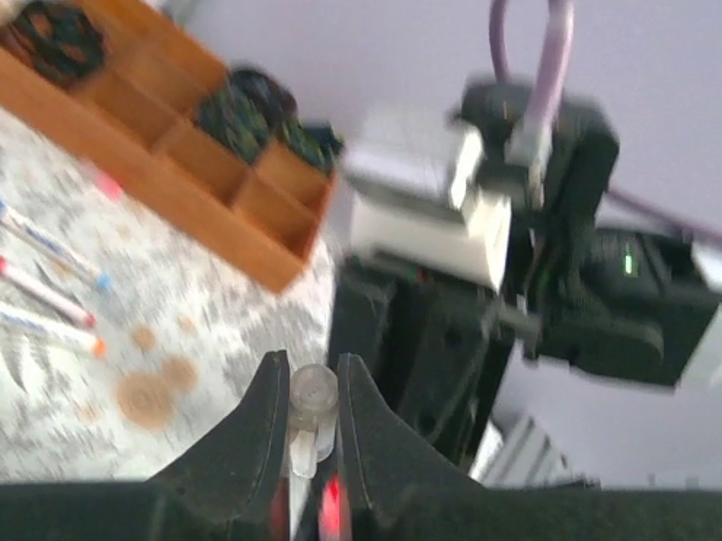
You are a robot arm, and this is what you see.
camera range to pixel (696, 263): 31.5 cm.
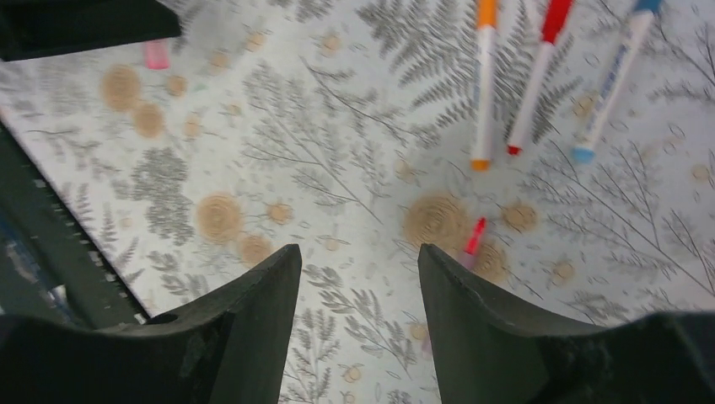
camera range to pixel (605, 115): 22.1 cm.
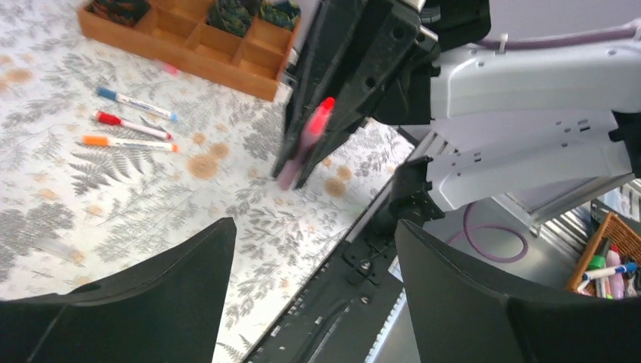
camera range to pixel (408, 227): 13.2 cm.
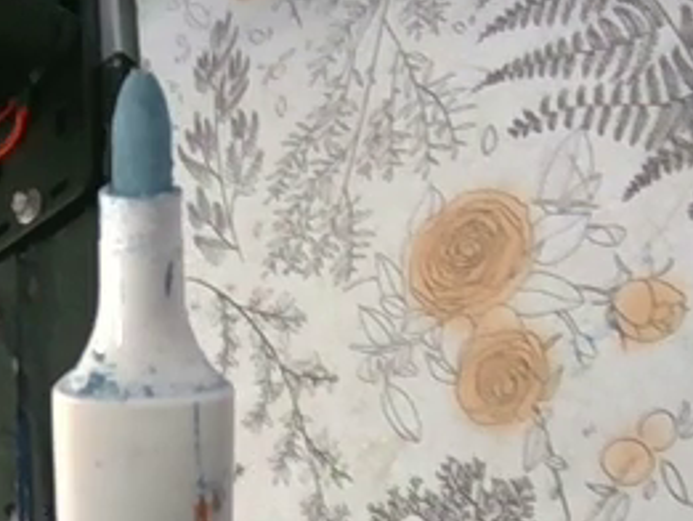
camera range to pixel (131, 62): 48.2 cm.
